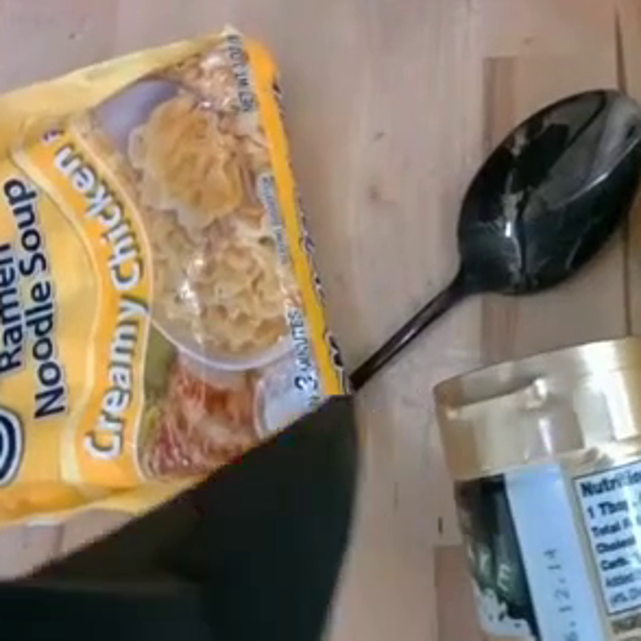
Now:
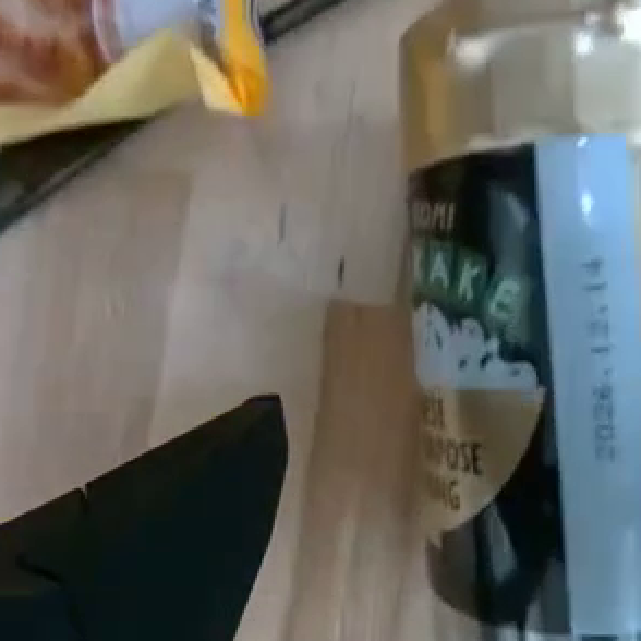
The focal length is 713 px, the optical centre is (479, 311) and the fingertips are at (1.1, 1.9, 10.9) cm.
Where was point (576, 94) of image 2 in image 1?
[521, 443]
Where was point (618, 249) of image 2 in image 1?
[564, 540]
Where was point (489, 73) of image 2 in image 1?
[472, 430]
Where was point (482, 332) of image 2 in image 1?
[496, 598]
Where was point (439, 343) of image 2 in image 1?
[478, 601]
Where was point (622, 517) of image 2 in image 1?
out of view
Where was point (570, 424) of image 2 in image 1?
out of view
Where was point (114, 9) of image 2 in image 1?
[265, 420]
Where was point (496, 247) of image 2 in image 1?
[496, 541]
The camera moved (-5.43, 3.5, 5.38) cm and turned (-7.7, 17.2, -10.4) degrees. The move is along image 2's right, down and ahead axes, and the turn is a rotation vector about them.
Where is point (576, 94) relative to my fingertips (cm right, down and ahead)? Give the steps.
Same point in image 1: (521, 443)
Lens distortion: small
Without the rotation = (521, 443) rotated by (7.7, -17.2, 10.4) degrees = (289, 334)
Parallax in x = 289 - 576 = -287 px
Pixels from centre = 289 - 479 = -190 px
Depth = (focal length * move right - pixels from centre * move ahead) / parallax = (713 * (-5.43) - (-190) * 5.38) / (-287) = (-3871.59 - (-1022.2)) / (-287) = -2849.39 / (-287) = 9.9 cm
Right of the camera = (x - centre x) * depth / focal length = (576 - 479) * 9.9 / 713 = 1.3 cm
Down from the camera = (y - centre y) * depth / focal length = (94 - 311) * 9.9 / 713 = -3.0 cm
From the fingertips = (right, down, depth) - fingertips = (1.3, -3.0, 9.9) - (1.1, 1.9, 10.9) = (0.2, -4.9, -1.0) cm
Between the fingers? no
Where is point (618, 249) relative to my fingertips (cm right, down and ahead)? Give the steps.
Same point in image 1: (564, 540)
Lens distortion: small
Without the rotation = (564, 540) rotated by (7.7, -17.2, 10.4) degrees = (316, 433)
Parallax in x = 316 - 618 = -302 px
Pixels from centre = 316 - 479 = -163 px
Depth = (focal length * move right - pixels from centre * move ahead) / parallax = (713 * (-5.43) - (-163) * 5.38) / (-302) = (-3871.59 - (-876.94)) / (-302) = -2994.65 / (-302) = 9.9 cm
Right of the camera = (x - centre x) * depth / focal length = (618 - 479) * 9.9 / 713 = 1.9 cm
Down from the camera = (y - centre y) * depth / focal length = (249 - 311) * 9.9 / 713 = -0.9 cm
From the fingertips = (right, down, depth) - fingertips = (1.9, -0.9, 9.9) - (1.1, 1.9, 10.9) = (0.8, -2.8, -1.0) cm
Between the fingers? no
